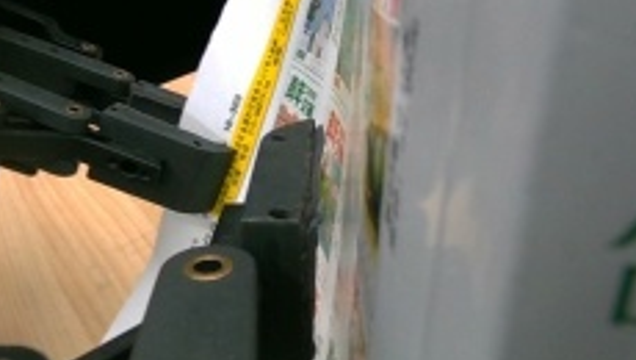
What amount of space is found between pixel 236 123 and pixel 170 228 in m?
0.042

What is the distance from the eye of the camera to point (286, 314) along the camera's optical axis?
0.095 meters

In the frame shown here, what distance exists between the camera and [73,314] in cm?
28.7

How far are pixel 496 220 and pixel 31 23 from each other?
0.701 ft

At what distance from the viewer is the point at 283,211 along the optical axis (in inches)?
3.74

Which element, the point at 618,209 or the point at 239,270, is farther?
the point at 239,270

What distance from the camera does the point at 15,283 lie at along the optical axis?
1.002ft

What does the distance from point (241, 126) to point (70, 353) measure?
0.152m

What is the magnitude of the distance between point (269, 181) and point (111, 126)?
0.280ft

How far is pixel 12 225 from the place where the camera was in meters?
0.340

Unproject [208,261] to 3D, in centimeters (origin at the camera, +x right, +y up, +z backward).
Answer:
(-1.5, -1.1, -8.5)

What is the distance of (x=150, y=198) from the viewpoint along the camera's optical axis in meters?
0.180

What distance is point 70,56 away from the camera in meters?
0.208

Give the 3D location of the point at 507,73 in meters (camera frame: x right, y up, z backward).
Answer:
(0.014, 0.008, -0.045)

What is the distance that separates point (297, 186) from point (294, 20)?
3.05 inches

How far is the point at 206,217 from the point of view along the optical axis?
18.3 centimetres

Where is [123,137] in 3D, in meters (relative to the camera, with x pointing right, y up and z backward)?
(-0.056, 0.012, -0.172)

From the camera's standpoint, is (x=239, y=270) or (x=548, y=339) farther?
(x=239, y=270)

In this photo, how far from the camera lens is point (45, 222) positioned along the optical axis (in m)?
0.339

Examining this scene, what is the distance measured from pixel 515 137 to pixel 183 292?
0.050 metres

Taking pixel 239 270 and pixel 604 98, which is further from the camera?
pixel 239 270
